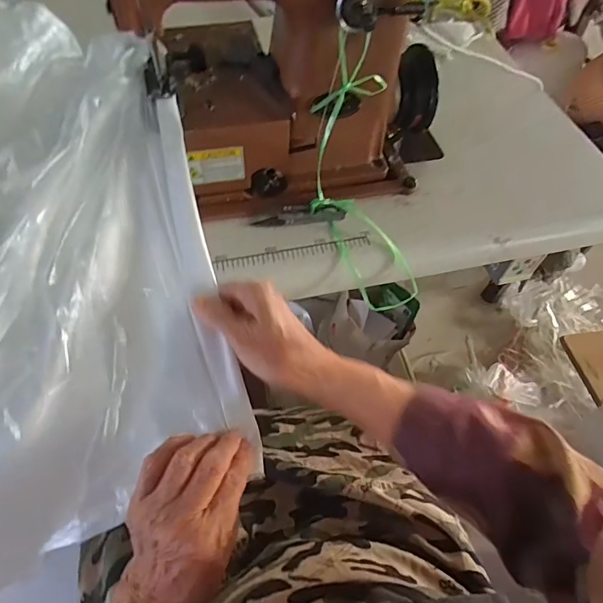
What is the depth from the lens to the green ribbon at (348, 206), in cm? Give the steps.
Opposite edges: (339, 27), (385, 311)
Real size across the line of sight ≈ 29.0 cm
Size in pixels = √((385 - 339)² + (311 - 27)²) = 288 px
Focal length ≈ 440 px
Distance from the camera = focal length · real size / size in pixels = 440 · 29.0 / 288 = 44.3 cm
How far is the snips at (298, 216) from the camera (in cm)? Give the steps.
Opposite edges: (250, 223), (346, 213)
Real size across the line of sight ≈ 10.3 cm
Size in pixels = √((346 - 250)² + (223 - 213)²) = 97 px
Distance from the camera = focal length · real size / size in pixels = 440 · 10.3 / 97 = 46.7 cm
